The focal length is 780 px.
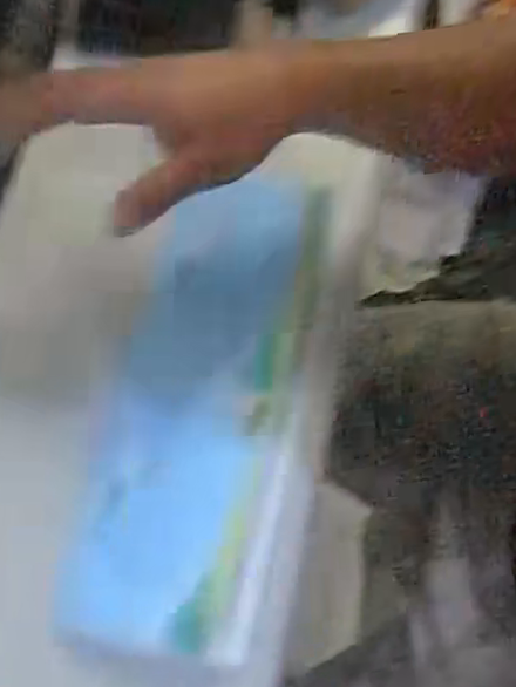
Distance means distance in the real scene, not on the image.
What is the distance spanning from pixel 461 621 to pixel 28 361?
352 millimetres

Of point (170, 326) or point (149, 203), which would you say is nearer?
point (149, 203)

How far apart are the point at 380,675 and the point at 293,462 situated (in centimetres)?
20.0

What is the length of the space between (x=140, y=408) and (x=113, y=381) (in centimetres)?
2.3

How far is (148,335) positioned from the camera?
47.8cm

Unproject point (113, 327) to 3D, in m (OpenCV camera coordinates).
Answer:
(-0.086, -0.008, 0.477)

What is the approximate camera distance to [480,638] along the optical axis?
0.54 meters

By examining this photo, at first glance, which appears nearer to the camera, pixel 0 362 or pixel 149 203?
pixel 149 203

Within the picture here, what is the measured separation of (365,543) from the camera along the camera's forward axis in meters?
0.60

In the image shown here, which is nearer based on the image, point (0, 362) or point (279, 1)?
point (0, 362)

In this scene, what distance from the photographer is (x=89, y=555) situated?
0.47m

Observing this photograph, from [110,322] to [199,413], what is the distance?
0.248 feet

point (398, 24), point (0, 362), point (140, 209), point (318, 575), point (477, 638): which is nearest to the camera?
point (140, 209)

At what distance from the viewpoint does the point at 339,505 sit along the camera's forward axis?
60.5cm

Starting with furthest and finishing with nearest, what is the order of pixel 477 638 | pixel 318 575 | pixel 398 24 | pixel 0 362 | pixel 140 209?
pixel 398 24
pixel 318 575
pixel 477 638
pixel 0 362
pixel 140 209

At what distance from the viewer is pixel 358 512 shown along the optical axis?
0.60 meters

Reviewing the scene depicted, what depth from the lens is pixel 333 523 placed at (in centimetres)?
60.3

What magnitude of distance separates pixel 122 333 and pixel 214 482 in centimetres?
10.7

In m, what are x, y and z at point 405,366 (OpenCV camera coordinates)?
(0.114, 0.019, 0.602)

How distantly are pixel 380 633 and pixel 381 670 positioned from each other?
2.7cm

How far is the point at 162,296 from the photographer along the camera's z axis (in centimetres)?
48.5

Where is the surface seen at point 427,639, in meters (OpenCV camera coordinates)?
(0.127, 0.222, 0.560)

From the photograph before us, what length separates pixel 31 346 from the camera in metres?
0.47
